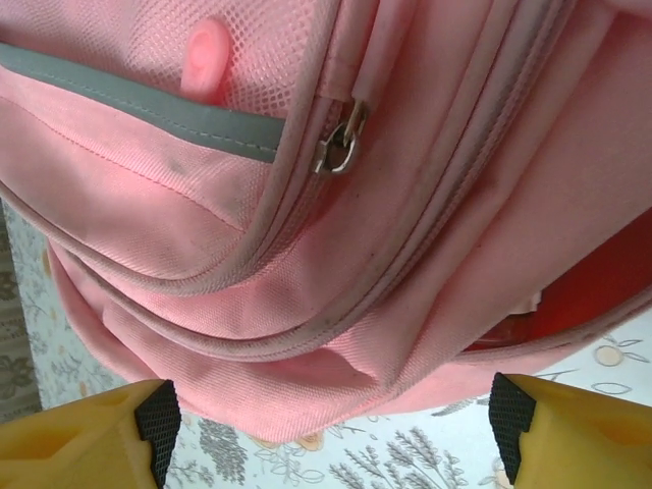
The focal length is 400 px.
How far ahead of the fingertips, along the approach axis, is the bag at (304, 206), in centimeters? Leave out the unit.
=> 1.9
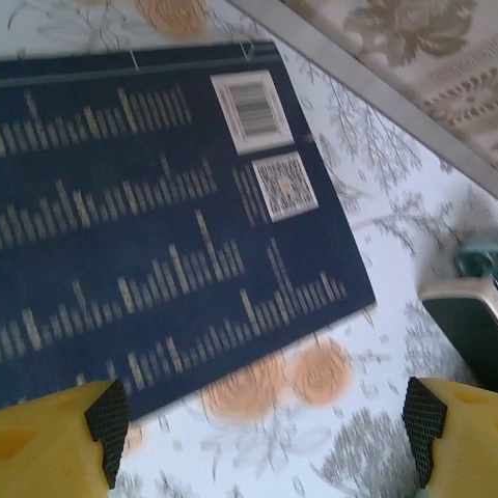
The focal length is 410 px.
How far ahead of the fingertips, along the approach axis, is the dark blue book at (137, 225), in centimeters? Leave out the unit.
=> 6.4
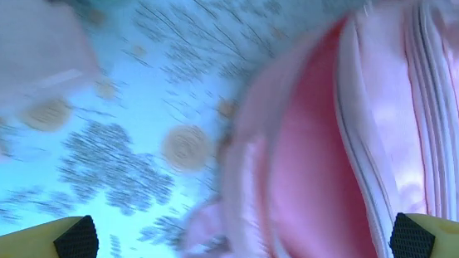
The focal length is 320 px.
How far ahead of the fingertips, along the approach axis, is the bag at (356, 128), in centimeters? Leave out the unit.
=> 10.0
